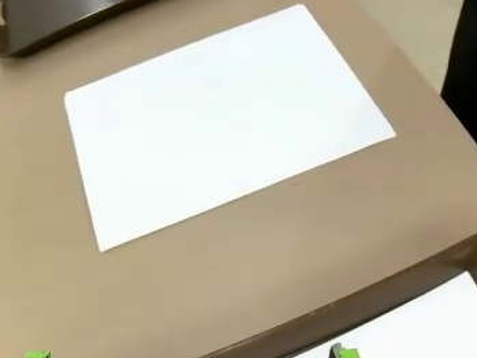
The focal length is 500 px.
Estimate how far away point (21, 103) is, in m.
0.570
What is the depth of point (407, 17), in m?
1.638
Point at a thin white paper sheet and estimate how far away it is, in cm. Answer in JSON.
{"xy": [257, 104], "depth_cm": 48.7}
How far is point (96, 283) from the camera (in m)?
0.435
